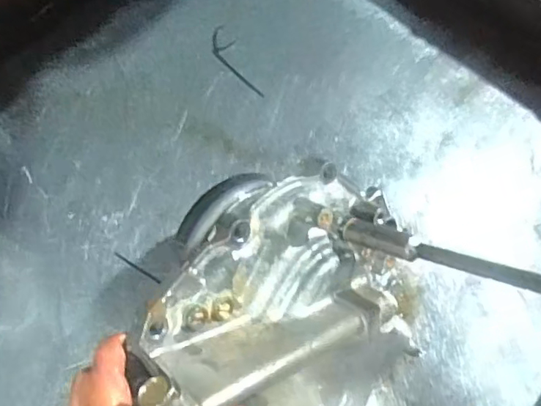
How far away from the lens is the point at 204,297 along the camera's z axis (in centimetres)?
34.3

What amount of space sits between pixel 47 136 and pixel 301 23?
30.6cm

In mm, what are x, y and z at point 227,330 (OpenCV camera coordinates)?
(-27, 81, 353)

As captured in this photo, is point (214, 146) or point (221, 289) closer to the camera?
point (221, 289)

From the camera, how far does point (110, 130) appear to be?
583 millimetres

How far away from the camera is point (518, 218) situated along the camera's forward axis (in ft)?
1.81

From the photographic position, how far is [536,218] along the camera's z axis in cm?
54.9

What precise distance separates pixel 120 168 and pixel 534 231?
41.8cm

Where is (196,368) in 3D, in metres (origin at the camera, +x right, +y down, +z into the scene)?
(-0.042, 0.096, 0.319)

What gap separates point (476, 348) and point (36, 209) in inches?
17.12

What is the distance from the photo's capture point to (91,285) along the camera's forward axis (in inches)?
20.56

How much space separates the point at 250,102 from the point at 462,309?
0.30 m

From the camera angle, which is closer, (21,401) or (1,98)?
(21,401)

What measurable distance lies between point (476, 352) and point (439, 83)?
28.5 cm

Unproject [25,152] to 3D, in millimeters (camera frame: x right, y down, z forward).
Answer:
(-250, -52, 566)

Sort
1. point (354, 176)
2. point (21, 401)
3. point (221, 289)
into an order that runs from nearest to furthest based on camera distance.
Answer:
point (221, 289)
point (21, 401)
point (354, 176)

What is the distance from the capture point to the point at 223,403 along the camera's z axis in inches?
11.96

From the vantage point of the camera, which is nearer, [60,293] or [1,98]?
[60,293]

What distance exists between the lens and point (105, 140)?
1.897ft

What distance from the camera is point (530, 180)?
0.57 meters

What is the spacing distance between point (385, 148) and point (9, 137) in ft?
1.27

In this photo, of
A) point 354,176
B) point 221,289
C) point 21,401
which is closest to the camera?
point 221,289

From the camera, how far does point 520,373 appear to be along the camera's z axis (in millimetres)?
484
